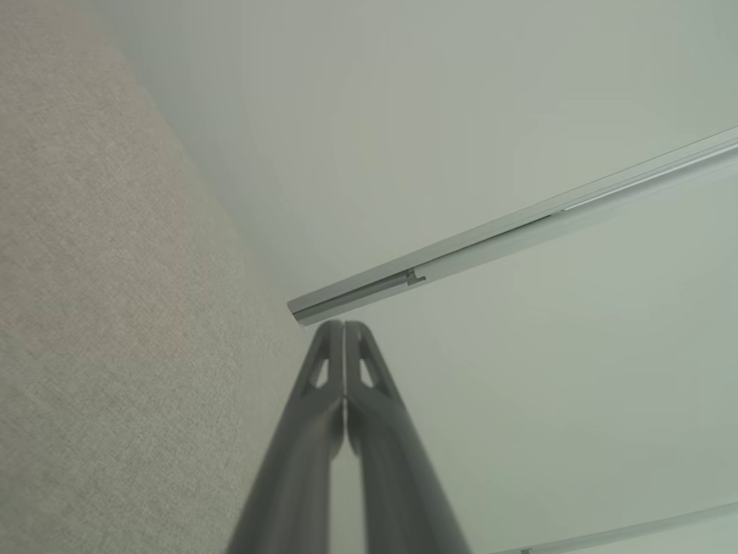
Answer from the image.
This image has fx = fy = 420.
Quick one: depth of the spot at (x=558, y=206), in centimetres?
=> 70.9 centimetres
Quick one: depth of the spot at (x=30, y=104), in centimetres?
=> 21.7 centimetres
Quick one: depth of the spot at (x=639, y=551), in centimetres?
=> 114.3 centimetres
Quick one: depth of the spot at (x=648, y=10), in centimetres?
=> 58.2 centimetres
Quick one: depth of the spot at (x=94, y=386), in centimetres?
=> 18.2 centimetres
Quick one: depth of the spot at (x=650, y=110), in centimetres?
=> 64.3 centimetres
